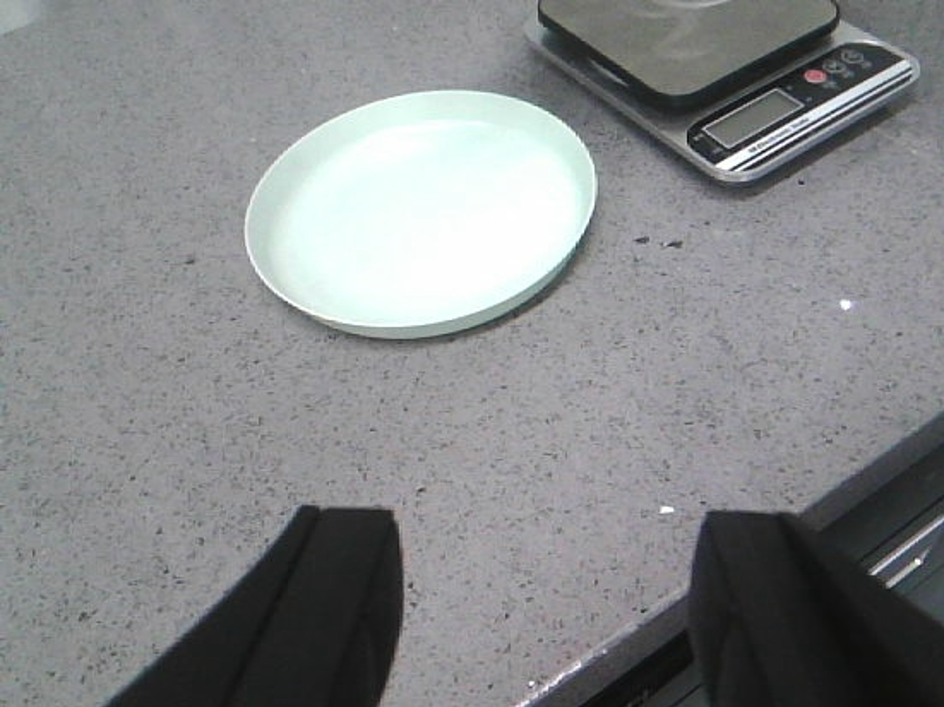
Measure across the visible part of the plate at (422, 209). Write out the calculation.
True span ≈ 18.1 cm
Opposite edges: (244, 237), (597, 193)
Apparent span = √((597 − 244)² + (237 − 193)²) = 356 px
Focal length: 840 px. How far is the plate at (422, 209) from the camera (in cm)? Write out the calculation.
Depth = focal length × true span / apparent span = 840 × 18.1 / 356 = 42.7 cm
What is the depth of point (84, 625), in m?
0.328
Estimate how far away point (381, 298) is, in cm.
41.7
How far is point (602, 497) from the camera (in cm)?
34.2
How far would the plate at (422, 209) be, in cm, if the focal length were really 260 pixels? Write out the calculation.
Depth = focal length × true span / apparent span = 260 × 18.1 / 356 = 13.2 cm
